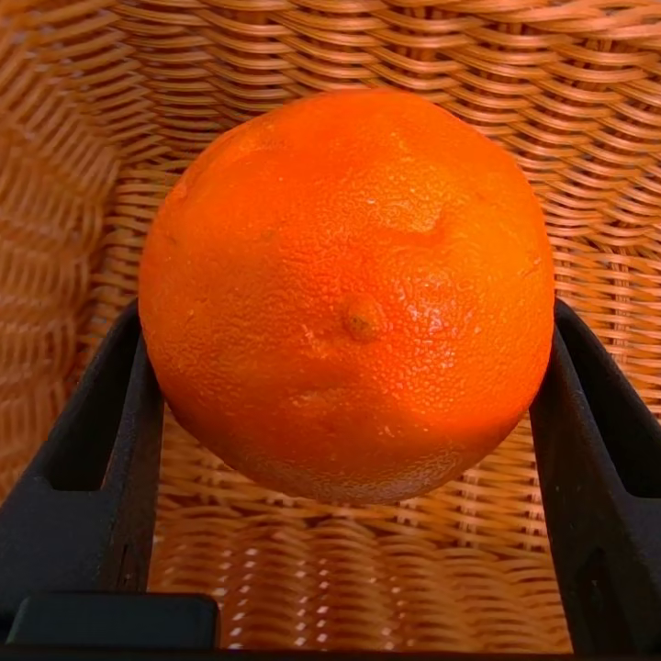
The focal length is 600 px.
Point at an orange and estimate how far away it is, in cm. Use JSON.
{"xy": [345, 267], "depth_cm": 8.0}
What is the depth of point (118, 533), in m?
0.078
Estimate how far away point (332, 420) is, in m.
0.085
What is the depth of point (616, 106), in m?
0.168
